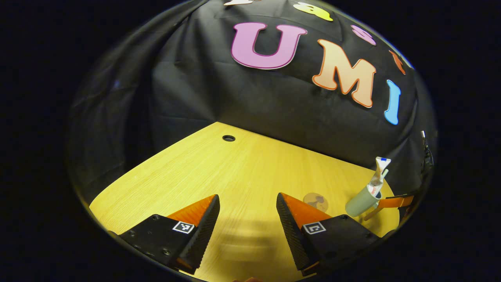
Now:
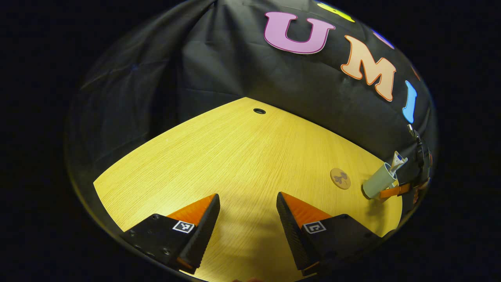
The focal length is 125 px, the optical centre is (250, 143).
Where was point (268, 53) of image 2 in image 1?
[235, 72]
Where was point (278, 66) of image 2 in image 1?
[246, 86]
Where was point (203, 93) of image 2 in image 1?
[174, 119]
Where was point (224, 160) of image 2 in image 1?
[187, 199]
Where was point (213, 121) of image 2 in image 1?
[179, 153]
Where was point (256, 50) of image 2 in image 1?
[224, 70]
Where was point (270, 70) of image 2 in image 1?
[238, 91]
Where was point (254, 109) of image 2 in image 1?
[223, 137]
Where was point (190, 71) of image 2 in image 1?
[161, 96]
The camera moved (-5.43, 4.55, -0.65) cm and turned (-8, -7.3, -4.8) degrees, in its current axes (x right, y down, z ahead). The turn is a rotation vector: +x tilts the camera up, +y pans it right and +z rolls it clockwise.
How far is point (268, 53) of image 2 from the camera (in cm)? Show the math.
In image 1: (235, 72)
Lens distortion: too large to triangulate
Estimated depth ≈ 40.1 cm
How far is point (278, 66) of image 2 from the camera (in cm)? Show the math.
In image 1: (246, 86)
Lens distortion: too large to triangulate
Estimated depth ≈ 42.9 cm
